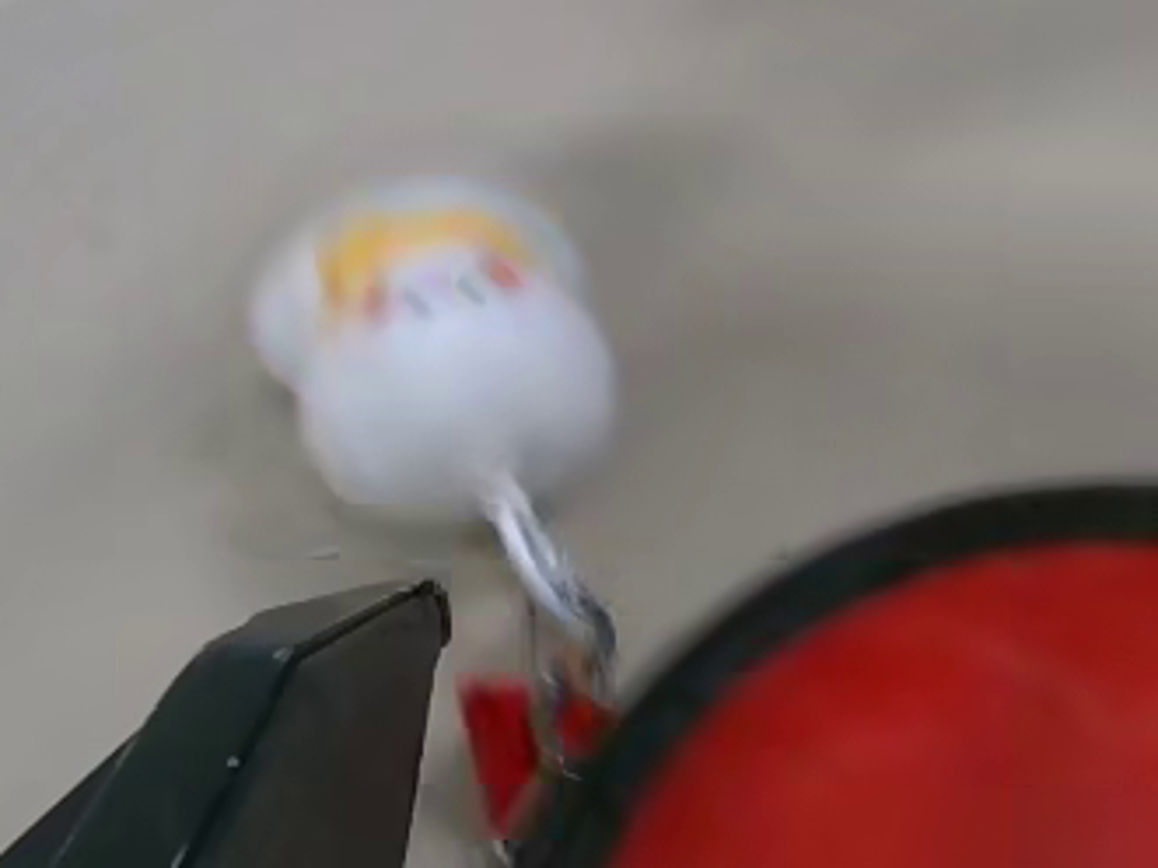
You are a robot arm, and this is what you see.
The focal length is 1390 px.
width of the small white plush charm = 0.048 meters
